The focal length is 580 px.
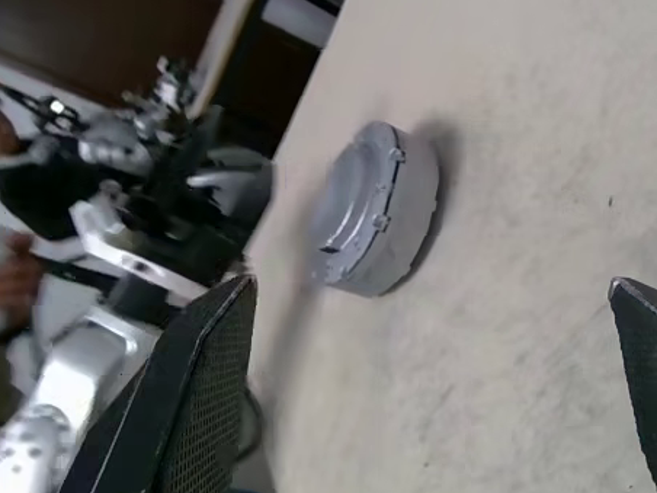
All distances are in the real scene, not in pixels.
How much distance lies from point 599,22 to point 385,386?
18.1cm

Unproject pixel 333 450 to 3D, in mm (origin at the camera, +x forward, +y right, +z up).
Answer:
(297, 3, -103)

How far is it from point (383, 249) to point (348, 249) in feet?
0.061

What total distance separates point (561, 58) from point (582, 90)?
2.4cm

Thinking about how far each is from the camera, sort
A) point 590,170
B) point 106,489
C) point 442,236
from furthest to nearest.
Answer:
1. point 442,236
2. point 590,170
3. point 106,489

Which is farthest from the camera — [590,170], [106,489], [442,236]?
[442,236]

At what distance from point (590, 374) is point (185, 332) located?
0.442ft

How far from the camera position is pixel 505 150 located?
24.3cm

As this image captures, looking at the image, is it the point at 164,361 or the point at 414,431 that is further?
the point at 414,431

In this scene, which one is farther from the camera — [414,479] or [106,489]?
[414,479]

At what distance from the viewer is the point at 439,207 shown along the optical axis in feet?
0.900

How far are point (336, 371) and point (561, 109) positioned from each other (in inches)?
7.09

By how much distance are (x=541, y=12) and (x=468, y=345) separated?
153 mm

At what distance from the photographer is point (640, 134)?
0.179 metres

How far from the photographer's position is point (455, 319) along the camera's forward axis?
240mm

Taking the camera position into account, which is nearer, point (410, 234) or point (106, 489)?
point (106, 489)

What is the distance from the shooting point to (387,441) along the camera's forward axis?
10.08 inches

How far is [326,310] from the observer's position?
13.77 inches

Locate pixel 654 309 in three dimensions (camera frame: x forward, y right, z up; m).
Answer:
(0.086, 0.051, -0.010)

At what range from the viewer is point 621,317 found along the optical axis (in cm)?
9.8

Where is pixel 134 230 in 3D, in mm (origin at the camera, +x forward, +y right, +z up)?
(311, -102, 9)

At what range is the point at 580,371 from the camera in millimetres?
174

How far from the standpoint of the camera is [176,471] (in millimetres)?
68
